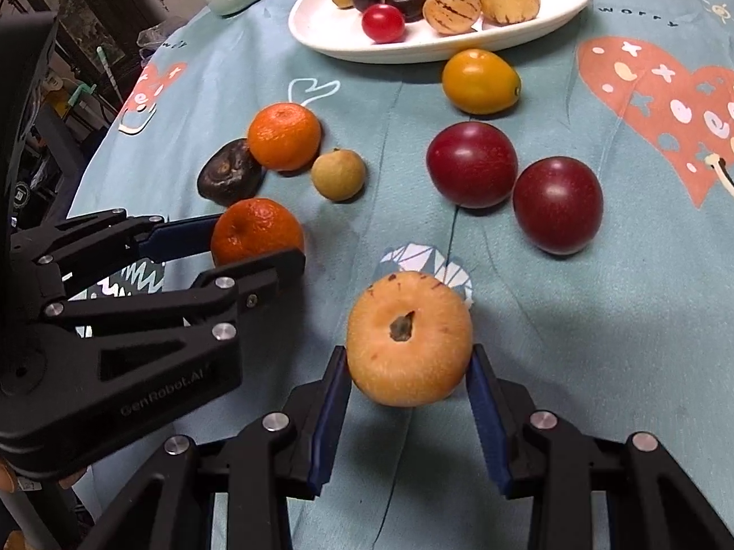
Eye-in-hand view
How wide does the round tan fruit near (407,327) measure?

Around 0.040 meters

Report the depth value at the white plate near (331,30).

Around 0.243 meters

